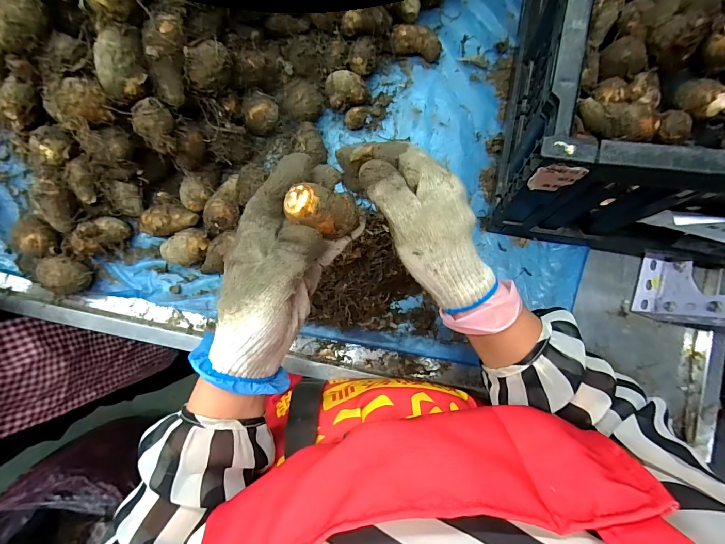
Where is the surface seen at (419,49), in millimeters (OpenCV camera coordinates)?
(72, -280, 442)

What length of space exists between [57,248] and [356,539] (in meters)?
0.480

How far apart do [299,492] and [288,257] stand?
150 millimetres

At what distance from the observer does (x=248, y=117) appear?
425 mm

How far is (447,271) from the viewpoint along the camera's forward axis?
264mm

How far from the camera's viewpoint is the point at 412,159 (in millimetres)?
262

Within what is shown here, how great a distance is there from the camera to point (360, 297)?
418mm

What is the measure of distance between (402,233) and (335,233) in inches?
2.18

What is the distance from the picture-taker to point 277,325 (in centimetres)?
26.2

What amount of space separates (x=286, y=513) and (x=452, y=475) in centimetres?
9.2

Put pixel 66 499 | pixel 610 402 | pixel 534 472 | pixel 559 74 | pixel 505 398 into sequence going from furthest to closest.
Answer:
pixel 66 499, pixel 505 398, pixel 610 402, pixel 559 74, pixel 534 472

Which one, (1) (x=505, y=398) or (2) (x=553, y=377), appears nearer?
(2) (x=553, y=377)

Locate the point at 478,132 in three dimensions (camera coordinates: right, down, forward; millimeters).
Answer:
(149, -179, 451)

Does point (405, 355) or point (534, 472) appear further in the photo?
point (405, 355)

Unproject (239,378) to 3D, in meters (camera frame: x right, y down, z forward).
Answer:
(-0.093, 0.081, 0.267)

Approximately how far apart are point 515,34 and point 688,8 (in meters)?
0.172

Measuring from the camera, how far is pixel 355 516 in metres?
0.168

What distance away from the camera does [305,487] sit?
0.201 meters

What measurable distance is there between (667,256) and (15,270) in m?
0.825

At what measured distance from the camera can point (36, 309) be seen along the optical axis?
438 mm

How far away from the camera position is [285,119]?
452mm

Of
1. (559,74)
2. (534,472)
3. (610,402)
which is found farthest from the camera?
(610,402)

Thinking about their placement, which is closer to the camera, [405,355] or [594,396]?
[594,396]
